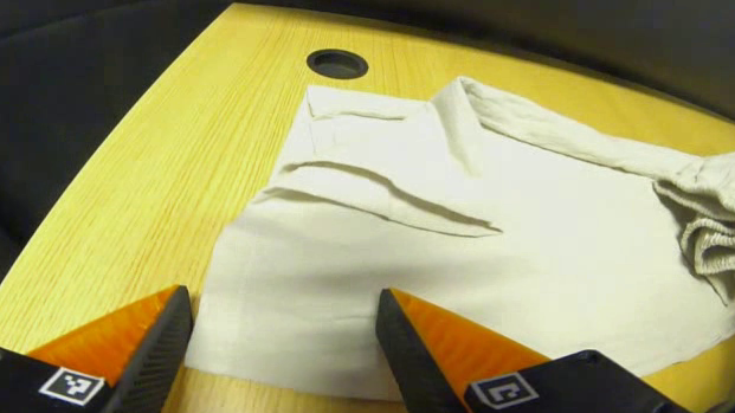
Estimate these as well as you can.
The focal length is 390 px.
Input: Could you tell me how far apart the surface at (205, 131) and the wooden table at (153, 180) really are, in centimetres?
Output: 5.5 centimeters.
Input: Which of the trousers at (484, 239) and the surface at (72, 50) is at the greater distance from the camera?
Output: The surface at (72, 50).
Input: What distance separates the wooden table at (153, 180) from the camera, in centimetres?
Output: 18.9 centimeters.
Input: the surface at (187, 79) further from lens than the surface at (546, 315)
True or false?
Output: True.
